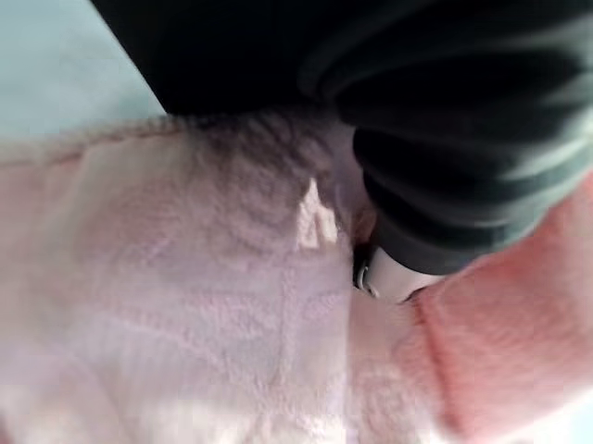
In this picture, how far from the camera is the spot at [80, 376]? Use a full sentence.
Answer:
The estimated depth of the spot at [80, 376] from the camera is 0.119 m.
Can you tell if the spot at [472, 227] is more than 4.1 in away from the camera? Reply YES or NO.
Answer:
NO
